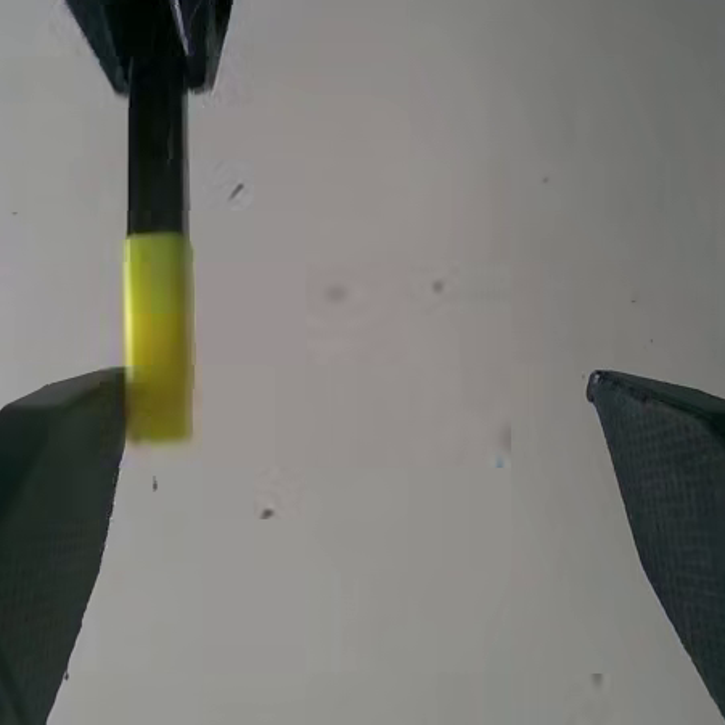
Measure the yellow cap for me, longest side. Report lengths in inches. 1.3
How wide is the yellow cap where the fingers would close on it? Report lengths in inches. 0.4
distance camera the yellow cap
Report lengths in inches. 4.0
